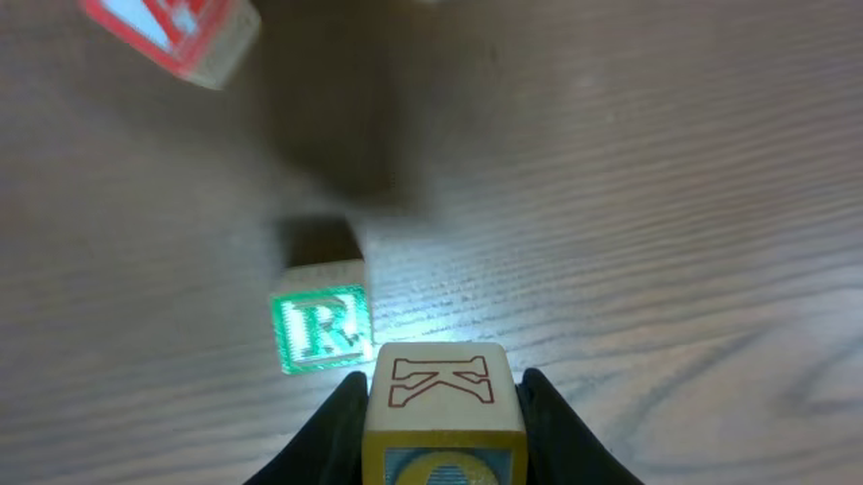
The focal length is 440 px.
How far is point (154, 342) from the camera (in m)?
0.16
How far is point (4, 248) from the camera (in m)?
0.15
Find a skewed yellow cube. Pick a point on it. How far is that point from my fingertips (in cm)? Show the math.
Where the fingertips would meet: at (430, 398), depth ≈ 9.5 cm
Skewed yellow cube: at (445, 437), depth ≈ 7.2 cm
Forward = object depth - fingertip depth = 7.2 - 9.5 = -2.3 cm
Right of the fingertips ≈ 0.3 cm
Down from the fingertips ≈ -0.2 cm
Straight-line distance = √(forward² + right² + down²) = √((-2.3)² + 0.3² + (-0.2)²) = 2.3 cm
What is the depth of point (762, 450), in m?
0.22
